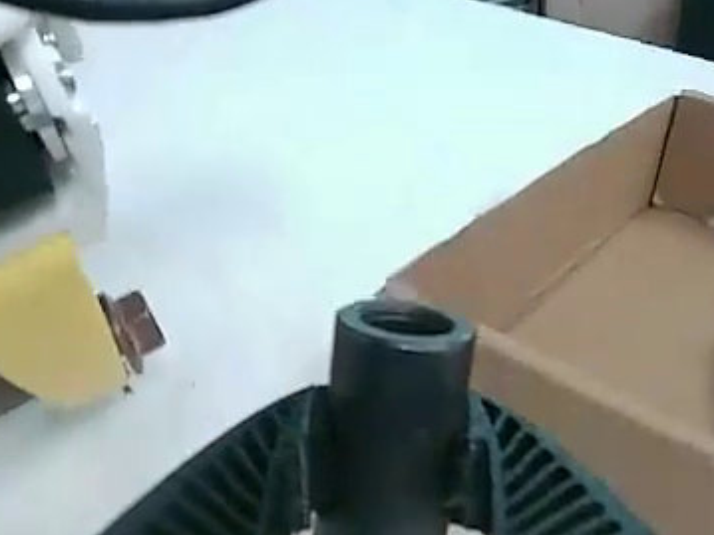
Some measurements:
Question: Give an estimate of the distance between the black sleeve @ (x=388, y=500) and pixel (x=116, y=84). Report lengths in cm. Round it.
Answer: 34 cm

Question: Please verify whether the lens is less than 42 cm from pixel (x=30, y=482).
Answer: yes

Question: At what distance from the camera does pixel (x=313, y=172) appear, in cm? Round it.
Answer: 34 cm

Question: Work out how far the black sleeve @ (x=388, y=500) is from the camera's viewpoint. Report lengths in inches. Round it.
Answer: 5 in

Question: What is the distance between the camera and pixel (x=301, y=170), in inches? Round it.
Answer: 14 in

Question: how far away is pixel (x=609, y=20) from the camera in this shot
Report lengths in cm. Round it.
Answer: 160 cm

